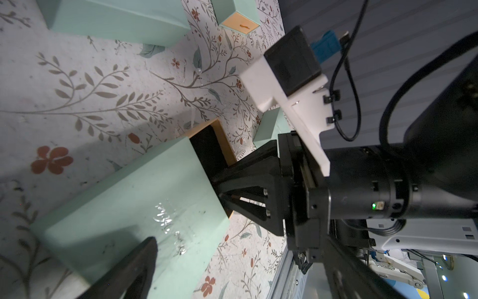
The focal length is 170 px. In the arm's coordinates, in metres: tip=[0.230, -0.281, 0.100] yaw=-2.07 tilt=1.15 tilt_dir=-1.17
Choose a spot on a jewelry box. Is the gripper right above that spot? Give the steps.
Jewelry box: pixel (124, 207)
Spot straight below the gripper: (186, 237)
Error right in the image ≈ -0.044 m
Error up in the image ≈ 0.019 m
Image right, in the arm's axes = (cos(yaw), sin(yaw)) = (cos(-2.07), sin(-2.07)) = (-0.479, -0.878)
Image up, in the arm's axes = (-sin(yaw), cos(yaw)) = (0.878, -0.479)
Move = error right × image right + error up × image up = -0.044 × (-0.479, -0.878) + 0.019 × (0.878, -0.479) = (0.038, 0.030) m
Goal = tip + move = (0.230, -0.281) + (0.038, 0.030) = (0.268, -0.251) m
Distance to move = √(0.038² + 0.030²) = 0.048 m
Lined up (within 0.02 m)? 0.048 ≥ 0.02, so no
